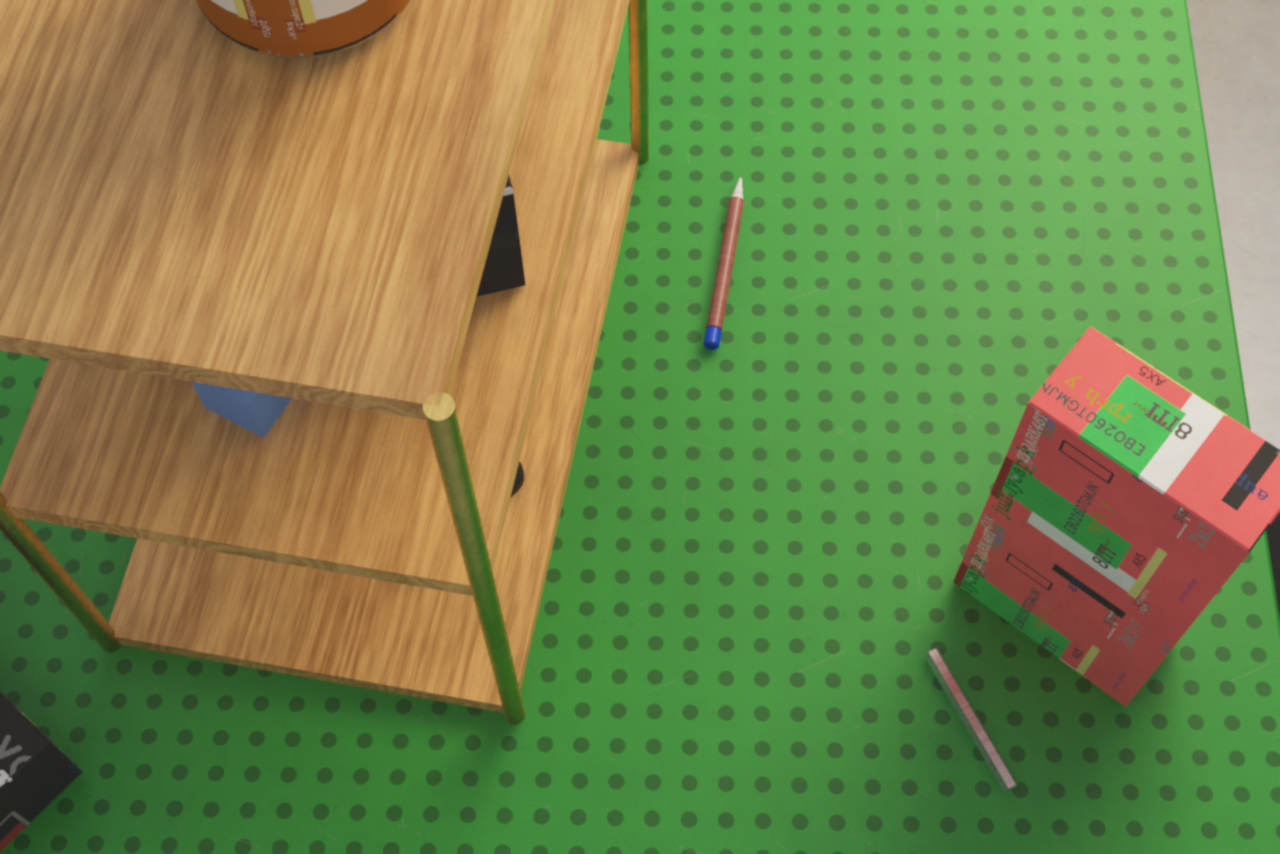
- 3D distance between the point at <112, 483> and the pen at <724, 269> (inches): 12.9
- the pen at <724, 269> depth from viewpoint (inches): 33.2
- the point at <590, 142> ↔ the box at <1118, 515> distance (inches): 10.0
- estimated depth of the box at <1118, 515> (inches): 25.0
- depth to the point at <1179, 545> (inches): 24.4
- the point at <590, 142> depth (inches): 27.6
- the point at <751, 119> range from camera (inches): 35.1
- Euclidean the point at <517, 606>–the point at <69, 759> (inches): 7.8
